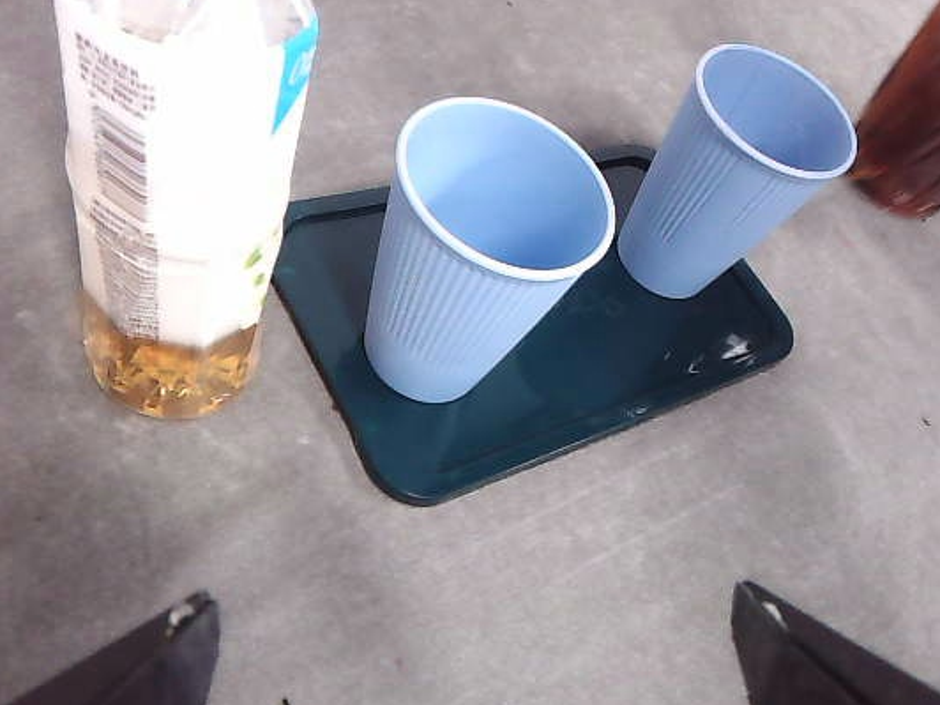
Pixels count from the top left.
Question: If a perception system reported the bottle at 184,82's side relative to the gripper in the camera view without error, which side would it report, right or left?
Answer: left

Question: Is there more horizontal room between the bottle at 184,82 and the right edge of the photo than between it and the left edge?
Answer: yes

